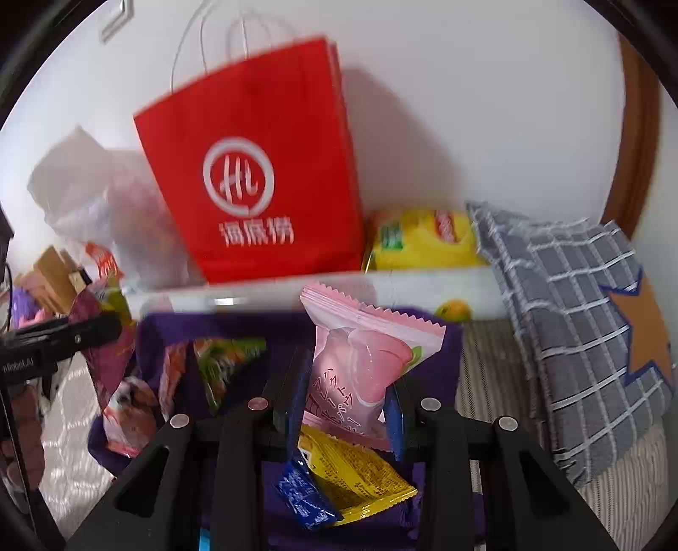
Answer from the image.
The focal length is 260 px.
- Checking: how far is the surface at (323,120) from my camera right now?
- 17.8 cm
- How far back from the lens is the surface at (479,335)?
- 24.0 cm
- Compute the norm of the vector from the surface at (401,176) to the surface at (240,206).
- 20.9 cm
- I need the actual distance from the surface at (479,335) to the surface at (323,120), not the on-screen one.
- 24.8 cm
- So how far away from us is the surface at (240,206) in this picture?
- 25.0 cm
